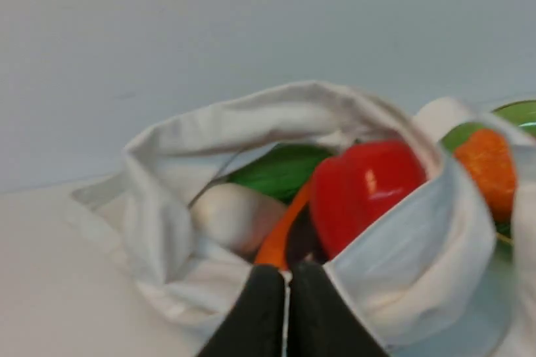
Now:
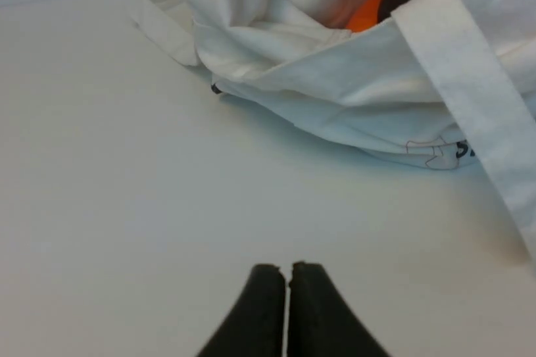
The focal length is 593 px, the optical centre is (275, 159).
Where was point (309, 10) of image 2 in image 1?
[229, 245]
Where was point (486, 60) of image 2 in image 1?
hidden
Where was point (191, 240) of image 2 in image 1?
out of view
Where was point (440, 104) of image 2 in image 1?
hidden
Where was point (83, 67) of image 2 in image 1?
[25, 277]
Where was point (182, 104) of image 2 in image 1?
[120, 314]
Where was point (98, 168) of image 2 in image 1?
out of view
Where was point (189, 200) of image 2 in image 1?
out of view
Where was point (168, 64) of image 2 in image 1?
[105, 270]
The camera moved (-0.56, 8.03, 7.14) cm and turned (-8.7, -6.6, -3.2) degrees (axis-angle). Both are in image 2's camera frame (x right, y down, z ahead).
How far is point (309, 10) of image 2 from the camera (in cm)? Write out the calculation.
In image 1: (229, 245)
Lens distortion: small
Without the rotation = (229, 245) rotated by (8.7, 6.6, 3.2) degrees = (295, 153)
Shift in y = 153 − 10 = 143 px
Pixels from centre = 153 − 159 = -6 px
Depth = (focal length × move down − pixels from centre × move ahead) / shift = (593 × 8.03 − (-6) × 7.14) / 143 = (4761.79 − (-42.84)) / 143 = 4804.63 / 143 = 33.6 cm
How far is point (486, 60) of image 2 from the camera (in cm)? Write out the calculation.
In image 1: hidden, so can't triangulate
Depth by eye ≈ 22.3 cm
